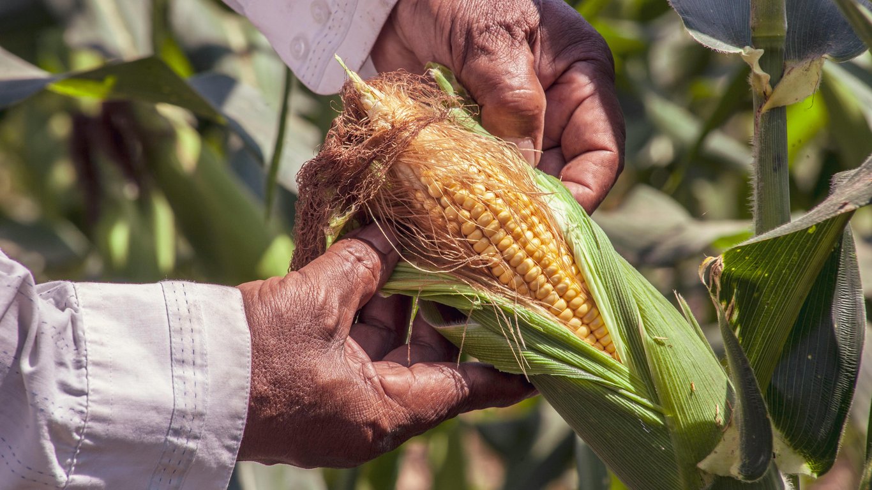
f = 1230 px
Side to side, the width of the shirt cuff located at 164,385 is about 6.3 centimetres.
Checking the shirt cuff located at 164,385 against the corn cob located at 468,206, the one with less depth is the shirt cuff.
